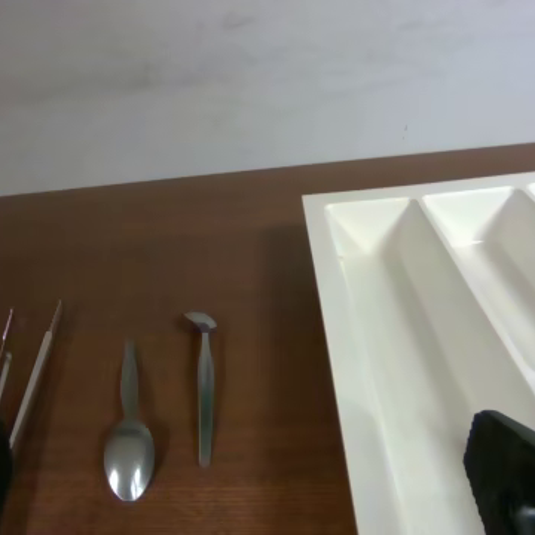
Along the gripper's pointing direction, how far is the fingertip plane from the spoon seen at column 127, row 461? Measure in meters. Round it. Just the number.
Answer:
0.12
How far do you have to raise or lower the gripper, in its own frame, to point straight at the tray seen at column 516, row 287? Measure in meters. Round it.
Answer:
0.10 down
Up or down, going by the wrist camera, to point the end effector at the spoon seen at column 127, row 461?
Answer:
down
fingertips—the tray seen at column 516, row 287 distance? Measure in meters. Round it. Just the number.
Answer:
0.34
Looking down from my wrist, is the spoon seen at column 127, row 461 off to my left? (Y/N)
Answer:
Y
